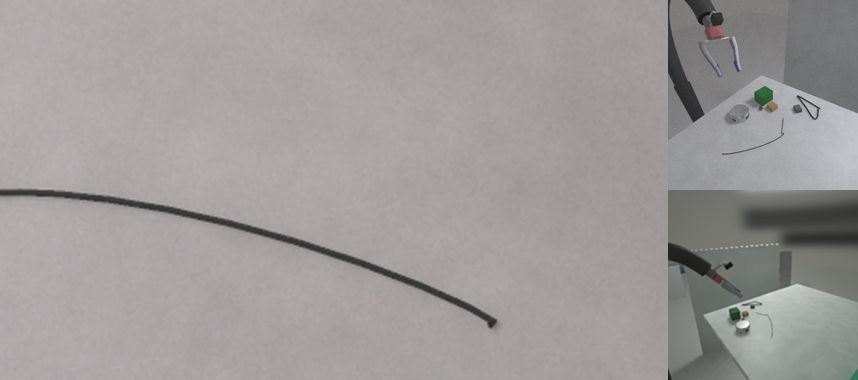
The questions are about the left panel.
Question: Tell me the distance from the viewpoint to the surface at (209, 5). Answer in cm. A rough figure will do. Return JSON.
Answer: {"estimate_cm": 50}

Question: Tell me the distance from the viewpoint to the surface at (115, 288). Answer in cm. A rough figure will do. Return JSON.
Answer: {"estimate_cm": 41}

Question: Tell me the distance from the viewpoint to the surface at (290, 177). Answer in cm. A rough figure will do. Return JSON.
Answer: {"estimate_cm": 45}

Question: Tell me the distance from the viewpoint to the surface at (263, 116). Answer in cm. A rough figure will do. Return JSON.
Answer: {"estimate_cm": 47}

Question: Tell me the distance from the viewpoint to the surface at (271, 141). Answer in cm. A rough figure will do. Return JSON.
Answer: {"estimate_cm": 46}

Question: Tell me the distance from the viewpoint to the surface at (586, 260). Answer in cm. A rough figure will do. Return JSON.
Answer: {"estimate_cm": 45}

